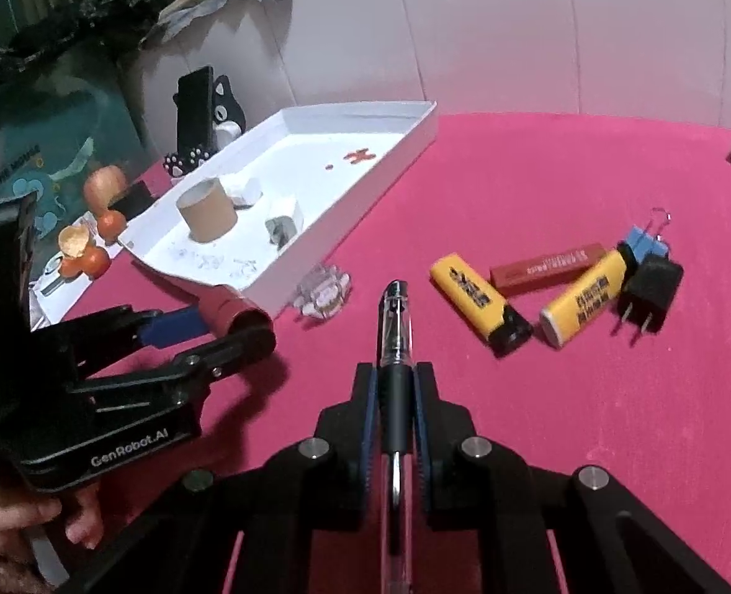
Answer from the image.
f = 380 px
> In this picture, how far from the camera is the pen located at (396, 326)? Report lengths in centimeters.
12.9 centimeters
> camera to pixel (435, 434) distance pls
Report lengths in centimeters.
8.3 centimeters
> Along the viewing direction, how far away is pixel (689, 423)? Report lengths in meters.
0.128 meters
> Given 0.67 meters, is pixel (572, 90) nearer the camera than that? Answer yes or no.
yes
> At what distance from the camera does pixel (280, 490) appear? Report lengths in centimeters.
6.6 centimeters
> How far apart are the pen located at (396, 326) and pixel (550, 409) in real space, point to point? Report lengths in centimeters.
9.8 centimeters
